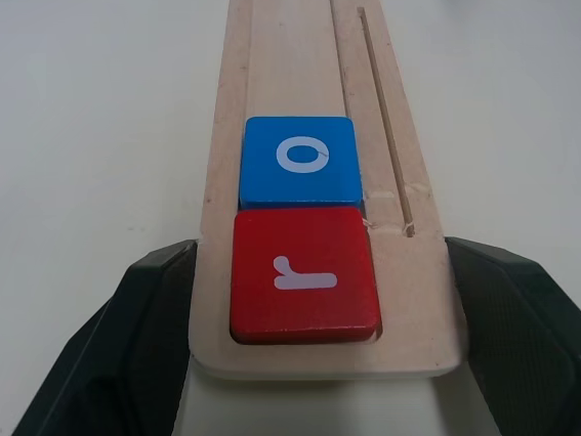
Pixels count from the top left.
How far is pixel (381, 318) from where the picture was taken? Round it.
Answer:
approx. 9 cm
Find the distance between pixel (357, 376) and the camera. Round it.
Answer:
approx. 8 cm
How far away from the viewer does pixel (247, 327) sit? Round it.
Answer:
approx. 8 cm
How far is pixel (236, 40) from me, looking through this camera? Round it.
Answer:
approx. 15 cm
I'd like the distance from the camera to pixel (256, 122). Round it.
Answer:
approx. 12 cm
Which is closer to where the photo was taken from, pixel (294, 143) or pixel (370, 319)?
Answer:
pixel (370, 319)
